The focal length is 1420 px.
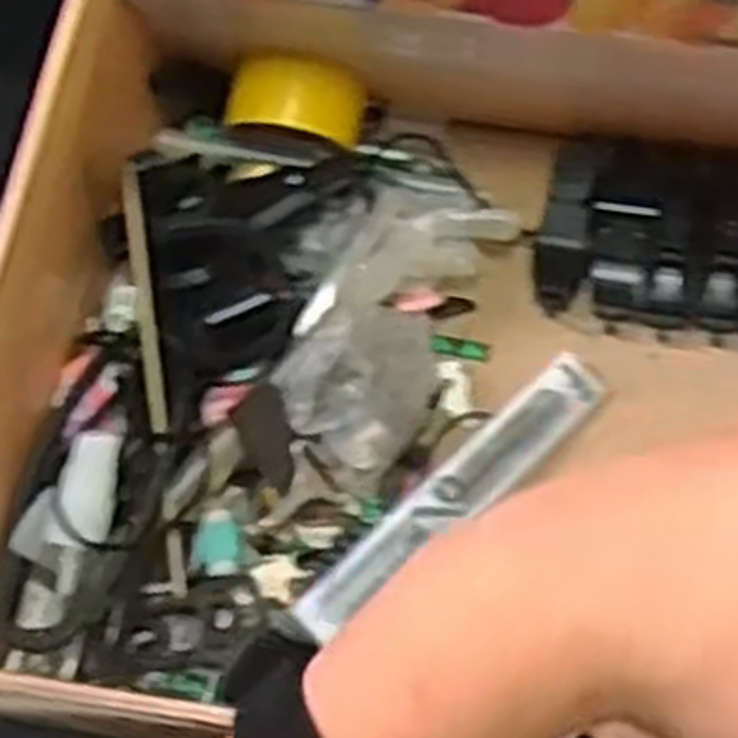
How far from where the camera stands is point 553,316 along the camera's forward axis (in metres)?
0.56

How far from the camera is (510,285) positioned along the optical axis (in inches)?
22.72

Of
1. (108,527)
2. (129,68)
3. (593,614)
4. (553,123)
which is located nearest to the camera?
(593,614)

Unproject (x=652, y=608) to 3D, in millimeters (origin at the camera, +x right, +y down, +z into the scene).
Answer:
(57, 48, 284)

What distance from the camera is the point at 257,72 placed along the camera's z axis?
0.57 m

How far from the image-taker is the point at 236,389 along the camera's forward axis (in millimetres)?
531

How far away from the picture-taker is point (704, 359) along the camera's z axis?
54.5cm

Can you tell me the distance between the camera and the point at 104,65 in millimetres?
528

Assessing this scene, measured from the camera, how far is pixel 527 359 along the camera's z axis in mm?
558

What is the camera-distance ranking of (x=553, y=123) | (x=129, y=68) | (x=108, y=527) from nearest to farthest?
(x=108, y=527) → (x=129, y=68) → (x=553, y=123)

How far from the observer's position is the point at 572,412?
1.762 ft

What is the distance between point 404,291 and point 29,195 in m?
0.15

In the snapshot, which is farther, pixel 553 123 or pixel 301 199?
pixel 553 123

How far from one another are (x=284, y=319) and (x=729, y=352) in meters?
0.17

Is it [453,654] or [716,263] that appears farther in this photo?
[716,263]

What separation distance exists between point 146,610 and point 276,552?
50mm

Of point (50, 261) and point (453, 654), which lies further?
point (50, 261)

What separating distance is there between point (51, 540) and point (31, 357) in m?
0.07

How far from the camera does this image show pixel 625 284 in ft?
1.83

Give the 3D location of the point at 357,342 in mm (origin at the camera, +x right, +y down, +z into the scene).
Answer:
(-4, -10, 534)

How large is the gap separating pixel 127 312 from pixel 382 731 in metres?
0.28

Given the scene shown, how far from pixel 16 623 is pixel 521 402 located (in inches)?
7.78

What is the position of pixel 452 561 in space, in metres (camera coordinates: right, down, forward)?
(0.018, 0.040, 0.300)
